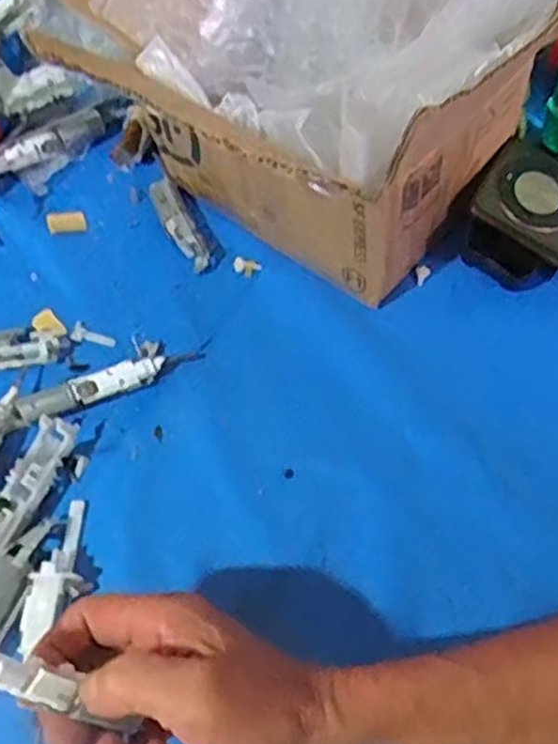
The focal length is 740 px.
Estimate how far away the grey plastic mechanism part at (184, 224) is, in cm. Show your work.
Edges: (154, 181), (212, 268)
Real size: about 7.4 cm
Size in the image = sqrt((212 - 154)^2 + (268 - 181)^2) = 105 px
Depth = focal length * real size / size in the image = 740 * 7.4 / 105 = 52.2 cm
